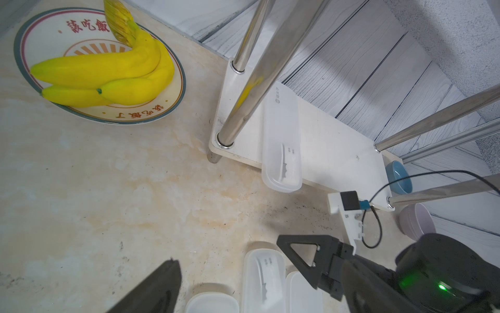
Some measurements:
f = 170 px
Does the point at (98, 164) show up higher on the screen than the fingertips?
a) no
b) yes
b) yes
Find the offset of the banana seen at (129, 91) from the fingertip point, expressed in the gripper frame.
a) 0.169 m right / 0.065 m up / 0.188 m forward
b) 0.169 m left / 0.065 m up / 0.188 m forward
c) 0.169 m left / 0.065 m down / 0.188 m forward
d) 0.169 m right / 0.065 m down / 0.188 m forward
b) 0.169 m left / 0.065 m up / 0.188 m forward
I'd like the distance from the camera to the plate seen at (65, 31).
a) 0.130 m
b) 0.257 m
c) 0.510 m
b) 0.257 m
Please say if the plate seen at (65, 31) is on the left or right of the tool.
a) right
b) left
b) left
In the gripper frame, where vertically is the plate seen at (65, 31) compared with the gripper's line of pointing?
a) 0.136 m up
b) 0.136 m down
a) 0.136 m up
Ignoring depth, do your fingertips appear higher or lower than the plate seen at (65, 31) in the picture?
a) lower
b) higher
a) lower
